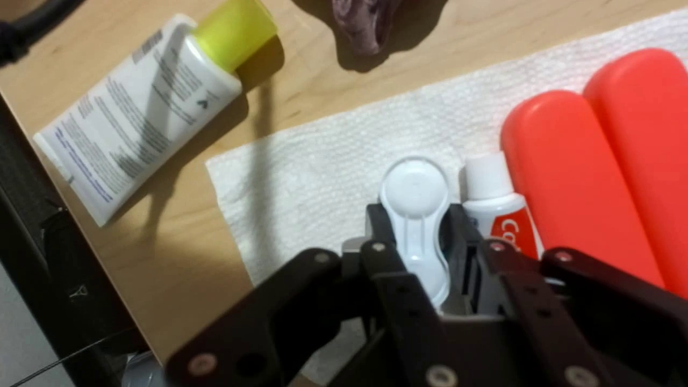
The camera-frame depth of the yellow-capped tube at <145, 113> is 16.5 centimeters.
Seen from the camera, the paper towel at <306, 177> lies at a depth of 18.4 centimeters.
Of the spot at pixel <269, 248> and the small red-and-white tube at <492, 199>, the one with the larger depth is the spot at pixel <269, 248>.
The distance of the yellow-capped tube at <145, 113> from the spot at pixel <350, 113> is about 8.7 centimeters.
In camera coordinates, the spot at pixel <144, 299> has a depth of 19.8 centimeters.
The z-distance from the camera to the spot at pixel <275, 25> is 16.2 centimeters.
